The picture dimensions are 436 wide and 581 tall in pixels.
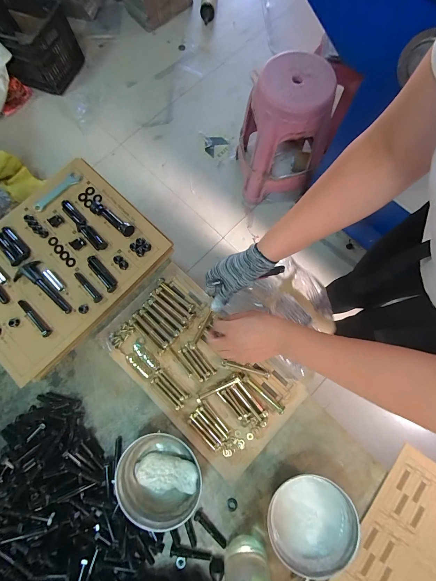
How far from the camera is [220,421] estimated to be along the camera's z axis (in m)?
0.522

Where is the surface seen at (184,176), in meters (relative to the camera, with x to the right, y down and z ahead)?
(-0.193, -0.648, 1.521)

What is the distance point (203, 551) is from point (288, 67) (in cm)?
144.2

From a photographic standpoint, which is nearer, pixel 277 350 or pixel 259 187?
pixel 277 350

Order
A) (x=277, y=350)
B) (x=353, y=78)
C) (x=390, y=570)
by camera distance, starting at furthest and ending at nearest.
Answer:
(x=353, y=78)
(x=390, y=570)
(x=277, y=350)

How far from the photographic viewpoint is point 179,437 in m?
0.523

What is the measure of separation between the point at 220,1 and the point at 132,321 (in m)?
2.678

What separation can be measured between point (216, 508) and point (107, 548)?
0.199 m

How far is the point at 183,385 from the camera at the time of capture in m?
0.536

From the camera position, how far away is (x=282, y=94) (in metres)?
0.998

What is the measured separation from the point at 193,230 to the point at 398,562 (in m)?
1.303

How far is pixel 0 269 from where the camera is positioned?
555 millimetres

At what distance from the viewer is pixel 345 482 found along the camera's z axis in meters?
0.496

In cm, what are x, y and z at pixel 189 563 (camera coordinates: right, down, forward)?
(-5.2, 49.1, 48.1)

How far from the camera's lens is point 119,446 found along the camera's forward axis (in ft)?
1.727

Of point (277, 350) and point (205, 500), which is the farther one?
point (205, 500)

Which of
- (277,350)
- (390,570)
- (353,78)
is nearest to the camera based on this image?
(277,350)

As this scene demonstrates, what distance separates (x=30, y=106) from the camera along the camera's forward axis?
1.668m

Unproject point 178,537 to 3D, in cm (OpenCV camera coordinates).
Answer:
(-7.3, 46.0, 49.7)

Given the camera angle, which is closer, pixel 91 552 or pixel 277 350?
pixel 277 350

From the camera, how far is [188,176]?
1.517 metres

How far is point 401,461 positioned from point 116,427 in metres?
0.549

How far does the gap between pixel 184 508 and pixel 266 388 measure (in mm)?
254
